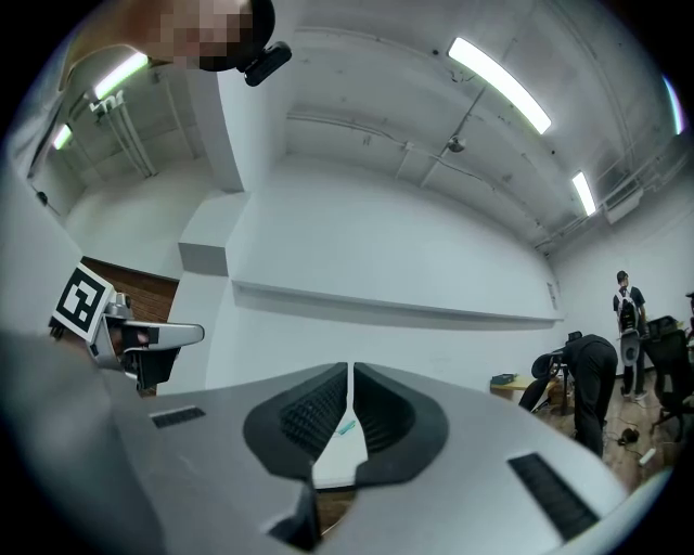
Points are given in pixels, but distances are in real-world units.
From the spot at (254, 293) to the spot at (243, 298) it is 9.3 centimetres.
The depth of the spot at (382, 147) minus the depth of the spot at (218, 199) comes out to 55.7 centimetres.
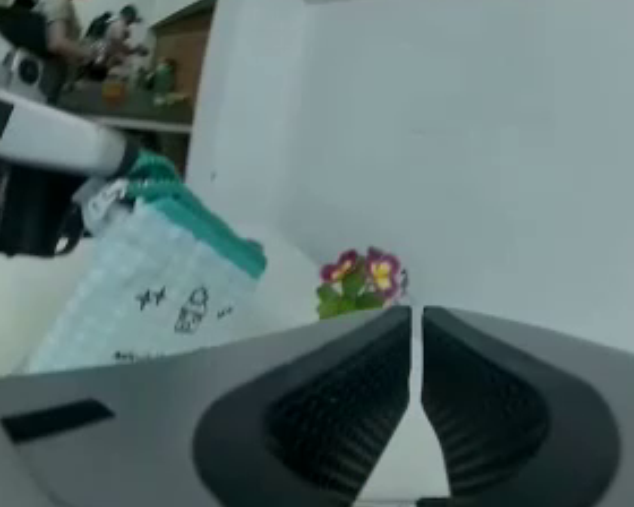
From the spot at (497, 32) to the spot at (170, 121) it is 183.8 centimetres.
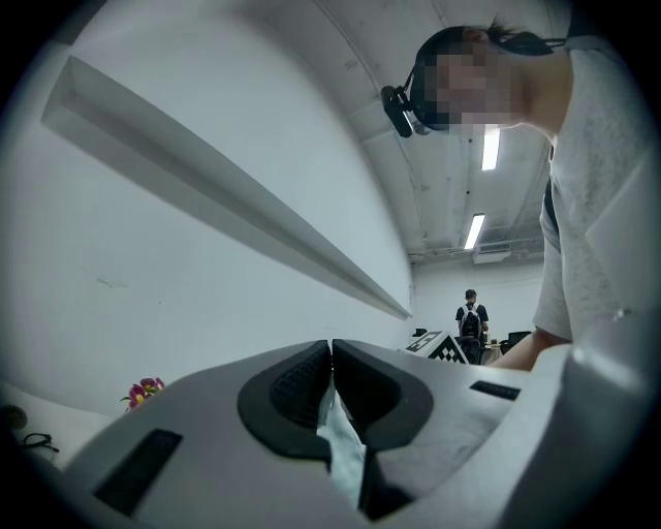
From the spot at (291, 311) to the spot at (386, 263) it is 138.7 centimetres.
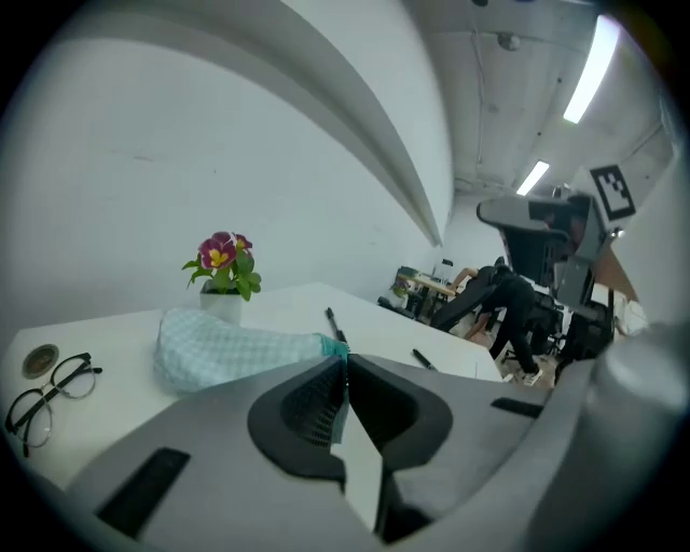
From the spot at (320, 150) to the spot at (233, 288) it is 57.6 centimetres.
